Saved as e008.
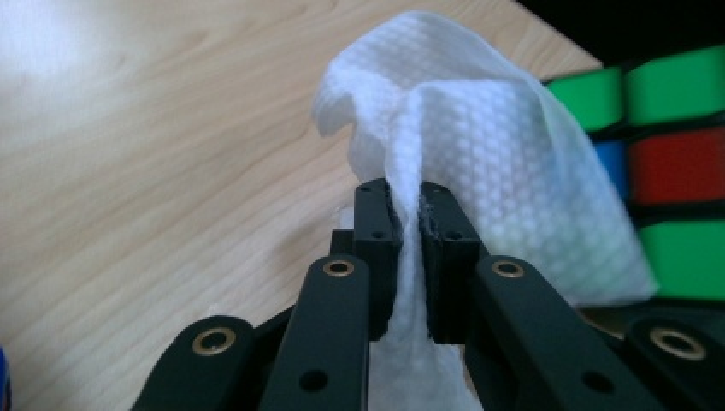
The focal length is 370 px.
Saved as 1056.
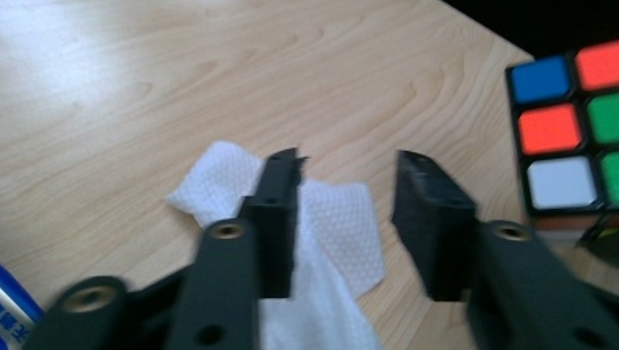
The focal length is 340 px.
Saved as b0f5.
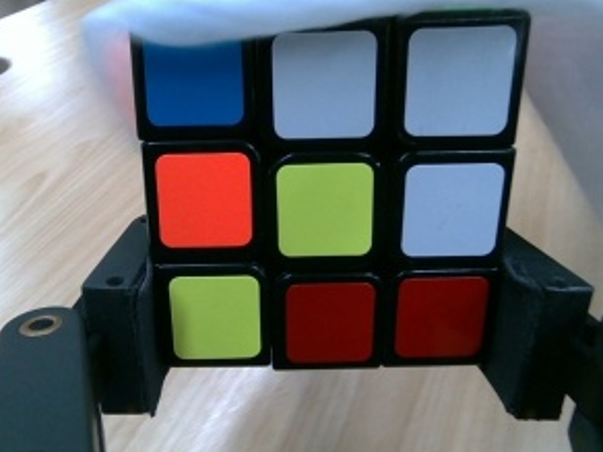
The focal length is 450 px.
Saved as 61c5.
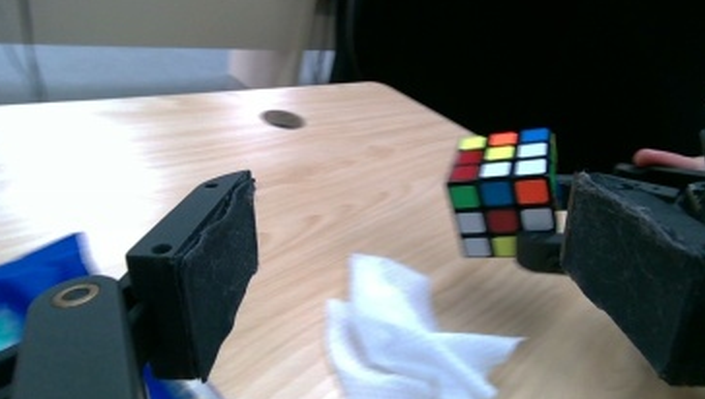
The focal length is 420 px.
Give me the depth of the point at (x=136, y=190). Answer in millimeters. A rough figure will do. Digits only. 318
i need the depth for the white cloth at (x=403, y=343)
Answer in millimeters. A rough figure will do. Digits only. 254
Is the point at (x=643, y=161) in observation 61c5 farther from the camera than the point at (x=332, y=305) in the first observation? Yes
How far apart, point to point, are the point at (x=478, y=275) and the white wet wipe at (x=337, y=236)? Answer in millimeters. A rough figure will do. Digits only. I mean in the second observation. 112
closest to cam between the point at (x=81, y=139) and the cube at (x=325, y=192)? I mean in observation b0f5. cube at (x=325, y=192)
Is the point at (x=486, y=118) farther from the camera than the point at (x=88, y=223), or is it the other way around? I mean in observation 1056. point at (x=486, y=118)
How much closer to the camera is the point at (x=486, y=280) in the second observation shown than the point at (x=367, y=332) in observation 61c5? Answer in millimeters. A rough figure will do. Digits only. 188
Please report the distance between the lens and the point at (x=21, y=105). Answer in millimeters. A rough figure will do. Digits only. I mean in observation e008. 164
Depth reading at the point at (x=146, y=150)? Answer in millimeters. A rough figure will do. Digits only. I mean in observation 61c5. 367
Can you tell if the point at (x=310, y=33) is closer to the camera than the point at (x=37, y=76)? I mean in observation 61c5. No
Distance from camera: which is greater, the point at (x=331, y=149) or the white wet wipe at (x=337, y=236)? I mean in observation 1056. point at (x=331, y=149)
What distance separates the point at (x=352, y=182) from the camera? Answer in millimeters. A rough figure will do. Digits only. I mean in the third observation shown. 77
